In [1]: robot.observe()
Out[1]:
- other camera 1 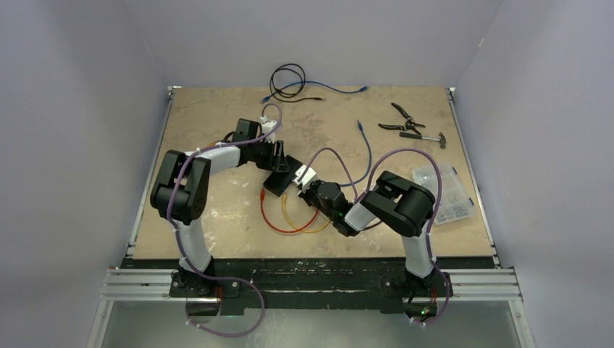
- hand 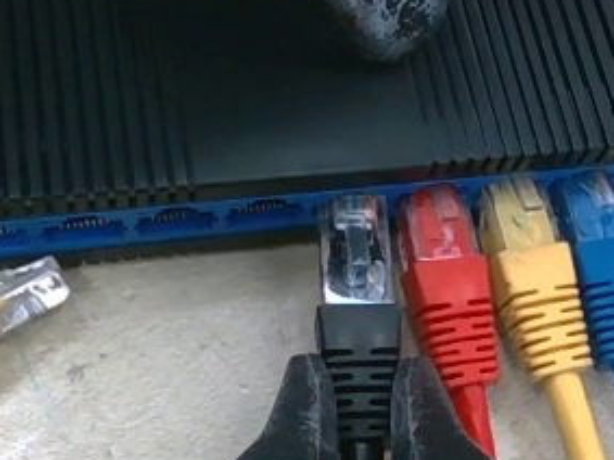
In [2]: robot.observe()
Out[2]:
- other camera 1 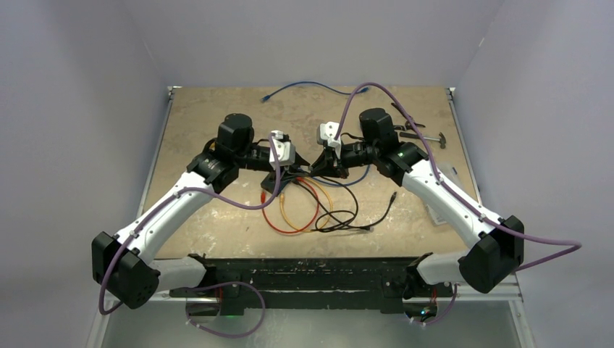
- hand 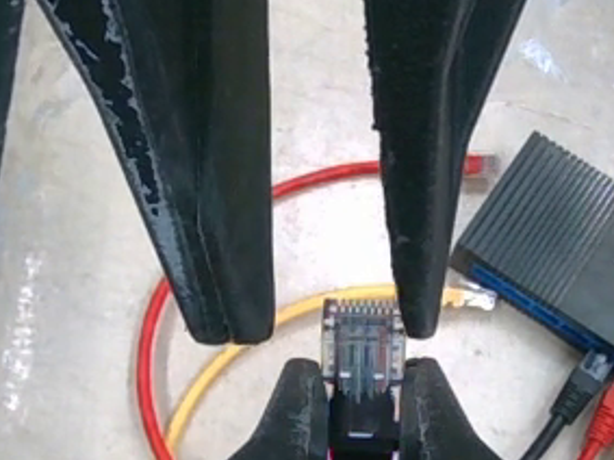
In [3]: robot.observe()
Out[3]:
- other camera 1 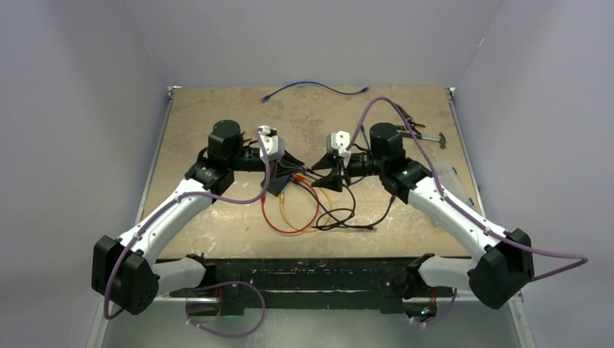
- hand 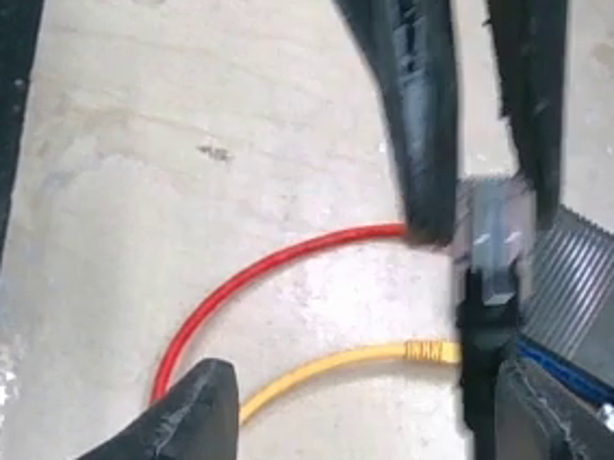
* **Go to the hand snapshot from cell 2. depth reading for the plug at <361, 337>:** 12.9 centimeters
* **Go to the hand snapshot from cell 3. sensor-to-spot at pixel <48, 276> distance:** 42.7 centimeters
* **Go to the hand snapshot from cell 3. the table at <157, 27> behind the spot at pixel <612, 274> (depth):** 9.7 centimeters
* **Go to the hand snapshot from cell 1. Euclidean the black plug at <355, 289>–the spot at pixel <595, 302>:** 4.2 centimeters
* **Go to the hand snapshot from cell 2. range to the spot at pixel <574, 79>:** 45.0 centimeters
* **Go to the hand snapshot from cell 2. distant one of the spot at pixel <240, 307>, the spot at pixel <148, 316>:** The spot at pixel <148, 316>
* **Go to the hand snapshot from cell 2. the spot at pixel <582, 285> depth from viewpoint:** 38.4 centimeters
